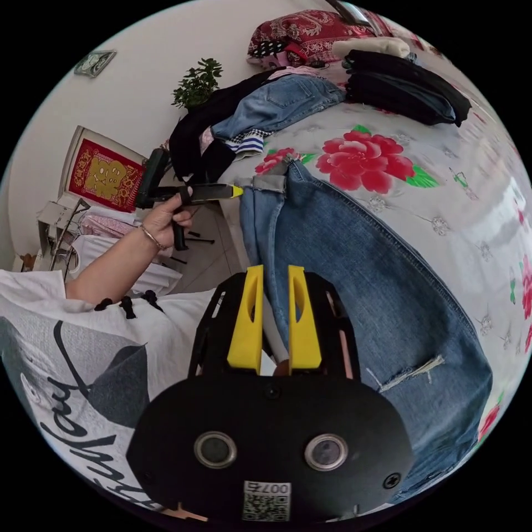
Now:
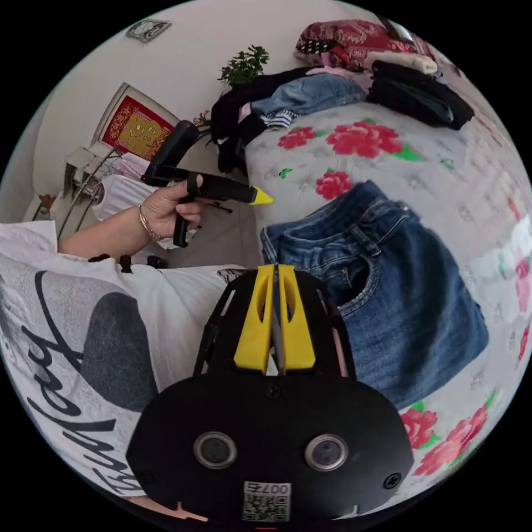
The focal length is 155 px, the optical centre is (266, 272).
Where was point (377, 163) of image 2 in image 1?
[392, 198]
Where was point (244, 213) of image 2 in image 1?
[227, 241]
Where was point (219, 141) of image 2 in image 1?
[185, 178]
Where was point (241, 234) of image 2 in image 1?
[229, 264]
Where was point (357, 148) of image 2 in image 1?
[361, 176]
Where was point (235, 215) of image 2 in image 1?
[219, 245]
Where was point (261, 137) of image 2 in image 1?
[232, 169]
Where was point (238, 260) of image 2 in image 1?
hidden
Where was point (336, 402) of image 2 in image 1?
on the gripper
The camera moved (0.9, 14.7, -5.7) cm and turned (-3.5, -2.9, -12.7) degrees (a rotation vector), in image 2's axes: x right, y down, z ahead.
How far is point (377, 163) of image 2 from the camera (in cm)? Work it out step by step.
Same point in image 1: (392, 198)
Lens distortion: too large to triangulate
Estimated depth: about 23.2 cm
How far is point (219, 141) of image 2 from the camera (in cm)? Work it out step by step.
Same point in image 1: (185, 178)
Lens distortion: too large to triangulate
Estimated depth: about 61.2 cm
